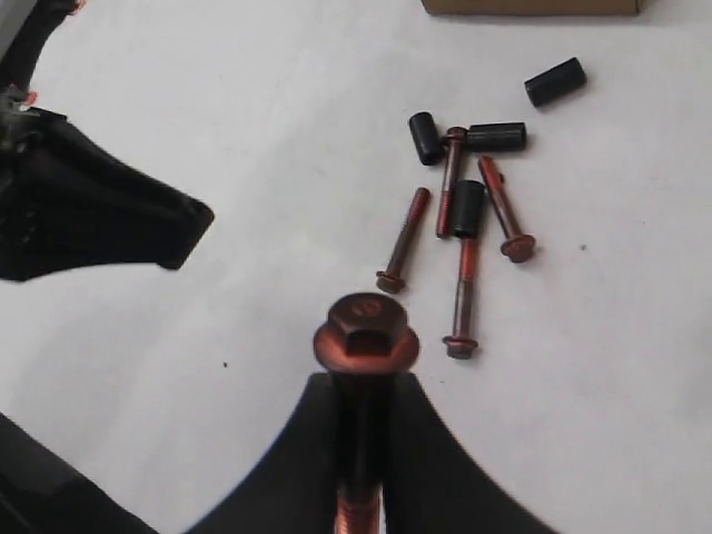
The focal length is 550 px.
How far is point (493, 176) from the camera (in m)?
0.335
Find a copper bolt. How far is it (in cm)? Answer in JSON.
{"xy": [456, 136], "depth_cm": 34.9}
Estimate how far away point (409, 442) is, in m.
0.089
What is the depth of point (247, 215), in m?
0.431
